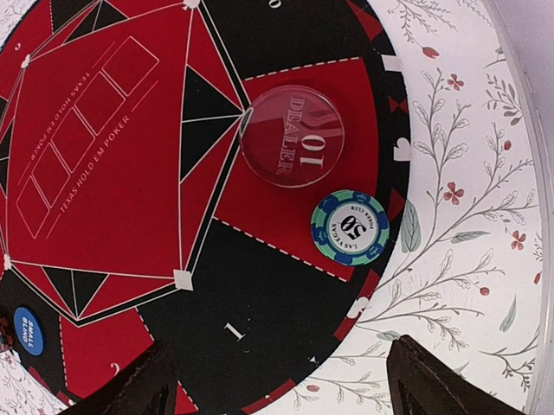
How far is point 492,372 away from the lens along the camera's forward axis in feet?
0.491

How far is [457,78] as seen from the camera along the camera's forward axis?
0.160 metres

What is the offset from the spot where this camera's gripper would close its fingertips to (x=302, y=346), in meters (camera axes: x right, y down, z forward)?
(0.013, 0.033, 0.072)

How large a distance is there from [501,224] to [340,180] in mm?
114

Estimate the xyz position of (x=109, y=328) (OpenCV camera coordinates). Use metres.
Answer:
(-0.125, 0.092, 0.182)

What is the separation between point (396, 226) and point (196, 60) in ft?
0.551

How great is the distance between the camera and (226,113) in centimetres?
17.5

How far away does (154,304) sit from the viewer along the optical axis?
0.177 m

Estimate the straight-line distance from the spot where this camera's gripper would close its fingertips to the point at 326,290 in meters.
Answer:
0.076

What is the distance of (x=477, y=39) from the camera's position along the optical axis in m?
0.158

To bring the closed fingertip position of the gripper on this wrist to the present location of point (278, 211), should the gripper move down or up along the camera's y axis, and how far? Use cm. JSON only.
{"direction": "up", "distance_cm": 4.9}

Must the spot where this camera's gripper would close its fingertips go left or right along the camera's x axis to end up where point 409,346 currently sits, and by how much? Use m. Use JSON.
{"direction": "right", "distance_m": 0.040}

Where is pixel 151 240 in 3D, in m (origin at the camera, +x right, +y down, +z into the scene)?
(-0.082, 0.023, 0.179)

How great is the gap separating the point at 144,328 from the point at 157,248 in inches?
2.32

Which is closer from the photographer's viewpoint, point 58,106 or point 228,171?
point 228,171

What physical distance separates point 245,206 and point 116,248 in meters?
0.098

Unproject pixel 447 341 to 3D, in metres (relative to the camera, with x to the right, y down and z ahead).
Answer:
(0.110, 0.089, 0.156)

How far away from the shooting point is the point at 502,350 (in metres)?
0.150

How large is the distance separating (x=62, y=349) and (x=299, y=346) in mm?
205

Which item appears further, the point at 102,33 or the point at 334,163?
the point at 102,33

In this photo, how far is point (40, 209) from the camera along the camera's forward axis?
193 millimetres

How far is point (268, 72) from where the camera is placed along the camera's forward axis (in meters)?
0.173

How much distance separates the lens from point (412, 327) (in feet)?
0.524

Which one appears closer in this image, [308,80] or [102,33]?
[308,80]

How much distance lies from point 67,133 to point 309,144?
0.630ft
